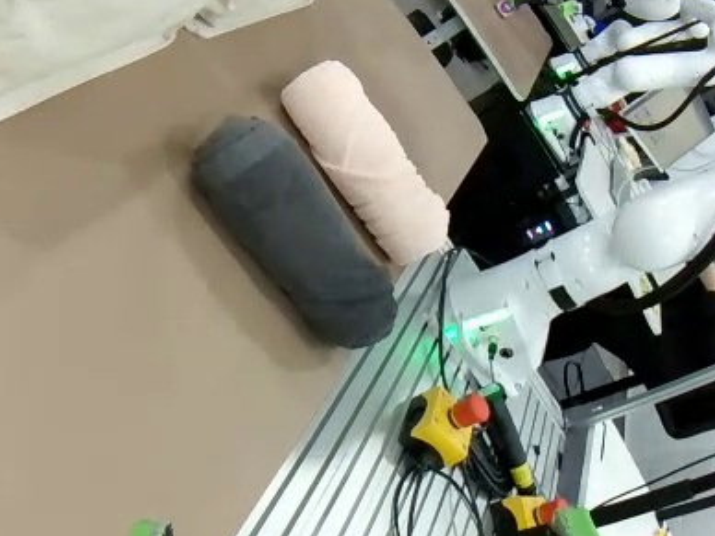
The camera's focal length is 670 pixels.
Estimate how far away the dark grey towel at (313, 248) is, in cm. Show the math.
Real span ≈ 20.6 cm
Opposite edges: (215, 130), (385, 334)
Span in pixels = √((385 − 215)² + (334 − 130)²) = 266 px
Depth = focal length × real span / span in pixels = 670 × 20.6 / 266 = 51.9 cm
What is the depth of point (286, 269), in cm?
50.0
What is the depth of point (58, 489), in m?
0.336
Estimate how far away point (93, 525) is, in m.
0.344
